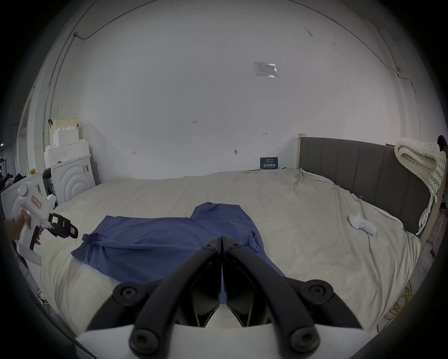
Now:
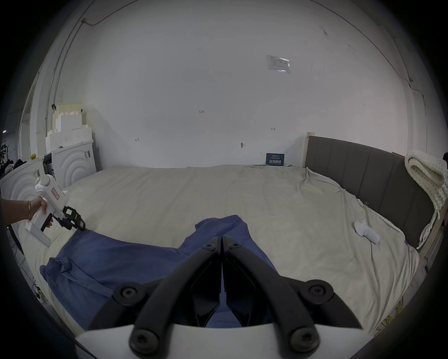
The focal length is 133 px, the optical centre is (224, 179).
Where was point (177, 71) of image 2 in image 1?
[168, 83]
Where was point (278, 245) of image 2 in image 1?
[274, 244]
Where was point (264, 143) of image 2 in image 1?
[257, 148]
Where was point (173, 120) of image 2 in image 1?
[167, 131]
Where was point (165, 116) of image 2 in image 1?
[159, 128]
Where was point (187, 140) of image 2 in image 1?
[182, 150]
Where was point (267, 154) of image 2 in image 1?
[261, 159]
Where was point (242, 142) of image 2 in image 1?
[236, 149]
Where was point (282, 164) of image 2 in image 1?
[276, 167]
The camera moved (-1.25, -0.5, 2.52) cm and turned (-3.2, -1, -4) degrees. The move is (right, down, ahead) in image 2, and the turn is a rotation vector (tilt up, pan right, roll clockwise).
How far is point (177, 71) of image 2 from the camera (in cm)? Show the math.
Match in image 1: (168, 83)
Lens distortion: too large to triangulate
Depth ~ 84.6 cm
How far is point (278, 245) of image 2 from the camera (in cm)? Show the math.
Match in image 1: (274, 244)
Lens distortion: too large to triangulate
Depth ~ 31.9 cm
